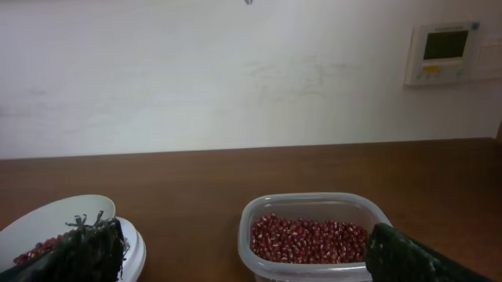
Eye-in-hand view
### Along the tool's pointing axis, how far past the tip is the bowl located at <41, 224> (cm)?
about 16.6 centimeters

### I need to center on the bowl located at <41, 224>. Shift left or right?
left

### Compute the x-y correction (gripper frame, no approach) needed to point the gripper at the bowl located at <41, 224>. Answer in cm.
25.8 centimeters to the left, 15.2 centimeters down

